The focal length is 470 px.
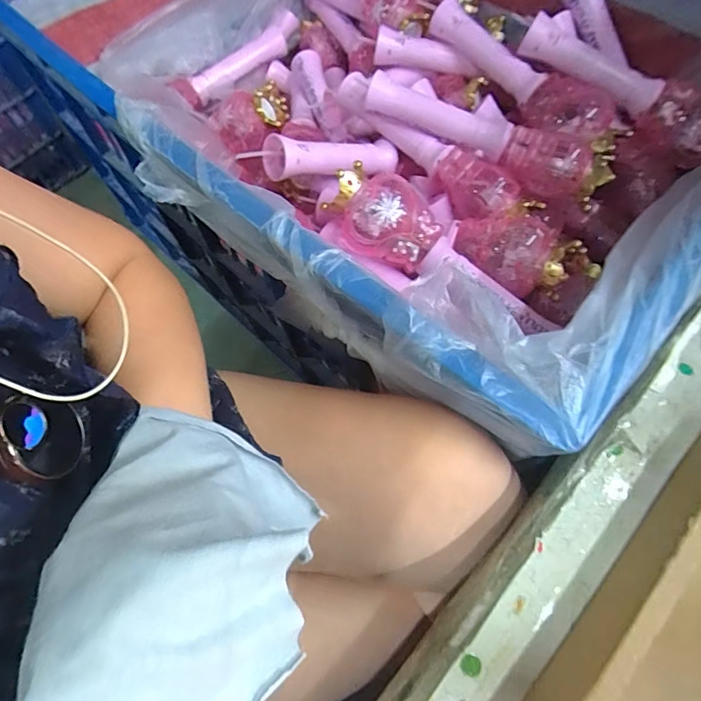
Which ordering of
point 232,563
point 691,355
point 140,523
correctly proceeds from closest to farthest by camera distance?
point 232,563, point 140,523, point 691,355

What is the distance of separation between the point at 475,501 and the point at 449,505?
19 mm

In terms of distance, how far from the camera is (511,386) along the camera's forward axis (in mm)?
290

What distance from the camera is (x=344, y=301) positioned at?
1.134ft

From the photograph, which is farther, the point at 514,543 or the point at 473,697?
the point at 514,543

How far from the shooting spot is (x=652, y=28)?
566 mm

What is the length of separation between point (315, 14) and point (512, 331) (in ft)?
2.70

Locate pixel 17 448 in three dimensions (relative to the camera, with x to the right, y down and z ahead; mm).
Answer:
(-155, 46, 218)

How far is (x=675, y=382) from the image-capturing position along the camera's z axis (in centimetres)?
31.6

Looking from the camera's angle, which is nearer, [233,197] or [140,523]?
[140,523]

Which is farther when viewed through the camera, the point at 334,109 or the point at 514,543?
the point at 334,109

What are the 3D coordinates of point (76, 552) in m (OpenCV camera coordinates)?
(-0.103, 0.076, 0.176)

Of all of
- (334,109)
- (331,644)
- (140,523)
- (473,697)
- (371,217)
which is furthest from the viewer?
(334,109)

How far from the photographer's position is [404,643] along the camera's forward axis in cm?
37.1

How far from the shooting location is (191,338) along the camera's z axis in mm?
327

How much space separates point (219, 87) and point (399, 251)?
47.8 cm

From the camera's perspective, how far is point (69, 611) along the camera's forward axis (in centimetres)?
15.8

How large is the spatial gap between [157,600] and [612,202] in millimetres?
696

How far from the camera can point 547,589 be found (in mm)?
269

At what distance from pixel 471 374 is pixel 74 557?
22.4 cm

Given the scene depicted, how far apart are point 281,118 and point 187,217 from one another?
24.0cm

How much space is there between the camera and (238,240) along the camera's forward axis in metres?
0.39

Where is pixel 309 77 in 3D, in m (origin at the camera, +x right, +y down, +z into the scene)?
(-0.066, -0.434, 0.742)
